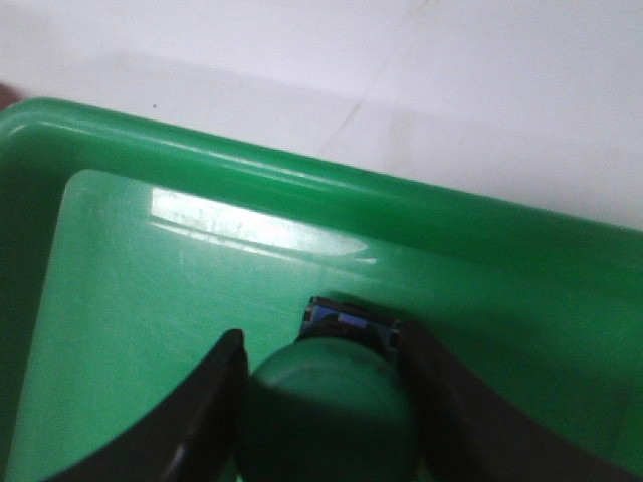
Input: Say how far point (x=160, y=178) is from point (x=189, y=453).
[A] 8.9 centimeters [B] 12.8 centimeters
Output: [B] 12.8 centimeters
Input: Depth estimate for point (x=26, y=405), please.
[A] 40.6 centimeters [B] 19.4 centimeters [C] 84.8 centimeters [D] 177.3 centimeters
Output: [B] 19.4 centimeters
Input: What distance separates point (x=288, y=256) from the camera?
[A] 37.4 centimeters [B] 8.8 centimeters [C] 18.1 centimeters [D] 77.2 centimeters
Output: [C] 18.1 centimeters
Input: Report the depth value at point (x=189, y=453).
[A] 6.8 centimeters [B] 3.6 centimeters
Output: [A] 6.8 centimeters
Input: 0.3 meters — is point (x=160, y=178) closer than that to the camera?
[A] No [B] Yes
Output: [B] Yes
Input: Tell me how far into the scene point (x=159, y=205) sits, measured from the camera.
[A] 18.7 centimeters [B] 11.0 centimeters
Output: [A] 18.7 centimeters
